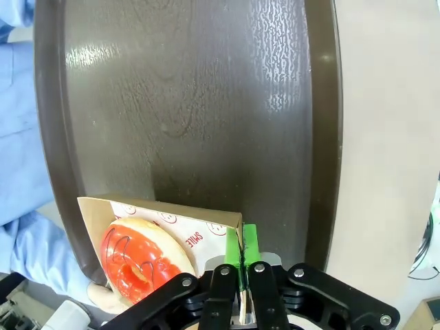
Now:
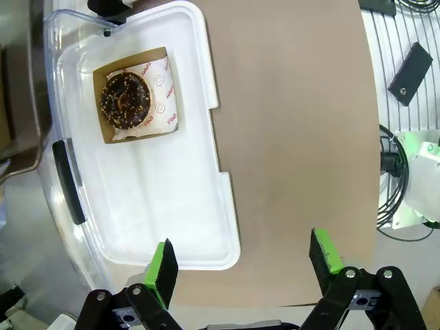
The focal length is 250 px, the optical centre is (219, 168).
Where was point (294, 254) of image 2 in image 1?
hidden
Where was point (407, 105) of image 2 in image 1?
out of view
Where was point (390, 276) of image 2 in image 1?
on the gripper
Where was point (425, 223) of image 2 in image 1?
[433, 267]
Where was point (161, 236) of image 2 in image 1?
hidden
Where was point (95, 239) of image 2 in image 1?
hidden
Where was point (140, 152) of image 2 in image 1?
hidden
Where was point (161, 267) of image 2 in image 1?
on the gripper
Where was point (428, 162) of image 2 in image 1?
out of view
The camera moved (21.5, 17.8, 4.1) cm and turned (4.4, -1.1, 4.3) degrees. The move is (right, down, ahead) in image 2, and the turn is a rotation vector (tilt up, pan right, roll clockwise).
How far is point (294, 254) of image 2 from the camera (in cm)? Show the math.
In image 1: hidden, so can't triangulate
Depth by eye ≈ 41.9 cm
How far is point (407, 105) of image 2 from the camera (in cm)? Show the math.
In image 1: out of view, so can't triangulate
Depth by eye ≈ 42.0 cm
